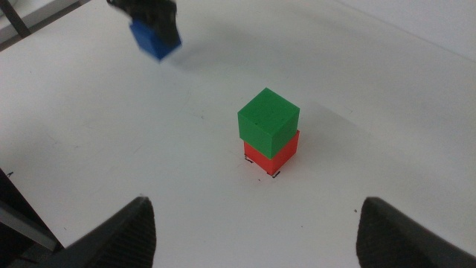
Prompt: Would a 10 centimeters slot accommodate the green cube widthwise? True or false?
Response: true

